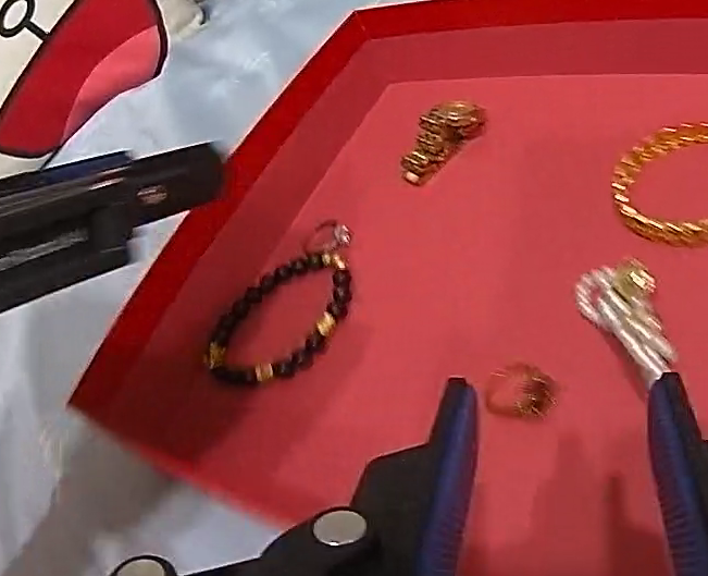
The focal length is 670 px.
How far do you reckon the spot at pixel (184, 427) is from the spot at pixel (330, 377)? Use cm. 7.0 cm.
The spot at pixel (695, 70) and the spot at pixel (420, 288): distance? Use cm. 15.4 cm.
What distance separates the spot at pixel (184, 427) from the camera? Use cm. 27.0 cm.
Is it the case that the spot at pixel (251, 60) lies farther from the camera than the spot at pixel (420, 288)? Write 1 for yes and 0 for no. 1
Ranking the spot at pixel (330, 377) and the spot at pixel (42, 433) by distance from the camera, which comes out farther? The spot at pixel (42, 433).
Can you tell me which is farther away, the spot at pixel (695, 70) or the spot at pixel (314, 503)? The spot at pixel (695, 70).
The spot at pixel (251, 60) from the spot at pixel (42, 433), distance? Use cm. 26.9 cm.
